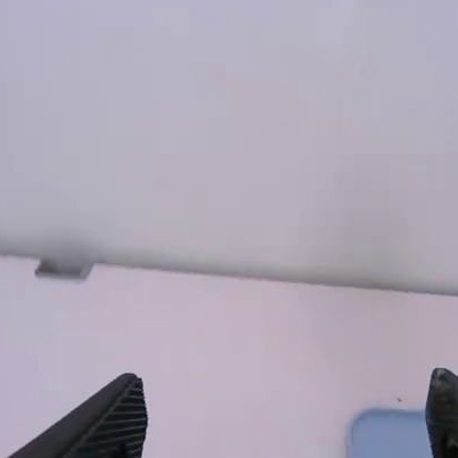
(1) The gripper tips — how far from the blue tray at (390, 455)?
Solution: 39.0 cm
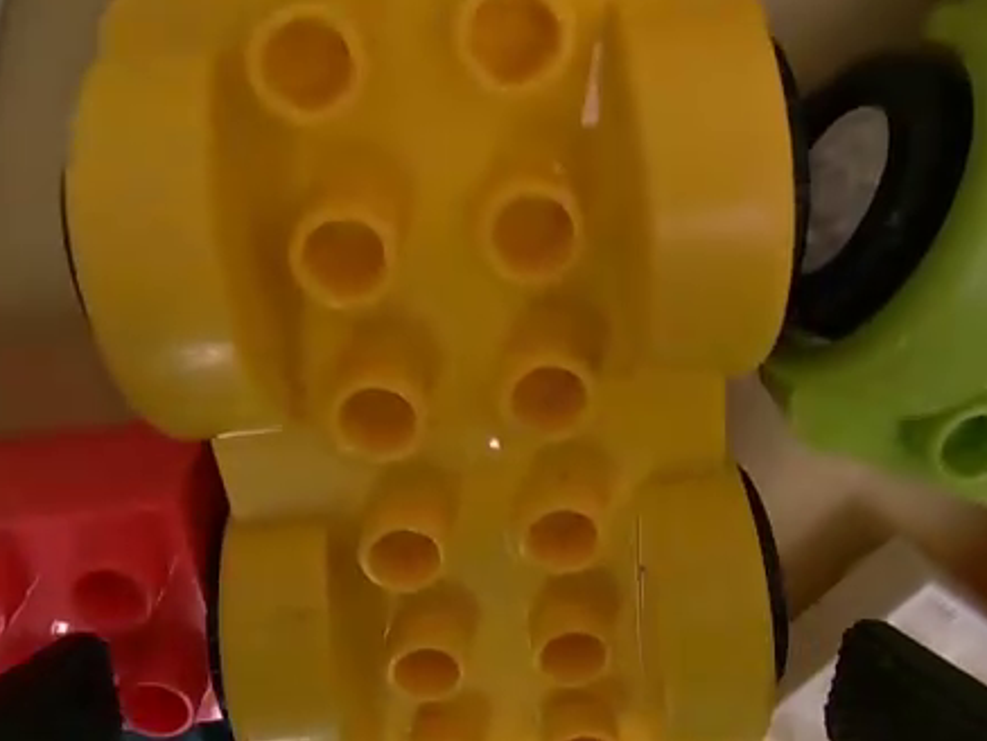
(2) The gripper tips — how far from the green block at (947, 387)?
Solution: 5.5 cm
